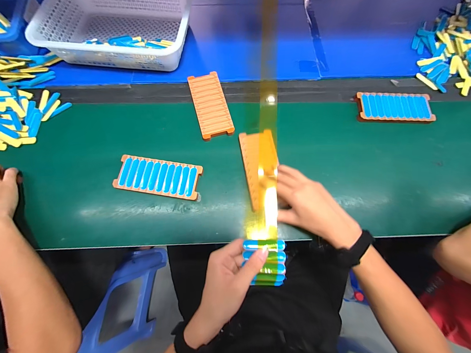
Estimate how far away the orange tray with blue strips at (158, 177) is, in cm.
42.4
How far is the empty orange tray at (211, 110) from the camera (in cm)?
48.1
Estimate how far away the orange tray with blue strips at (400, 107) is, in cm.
48.6
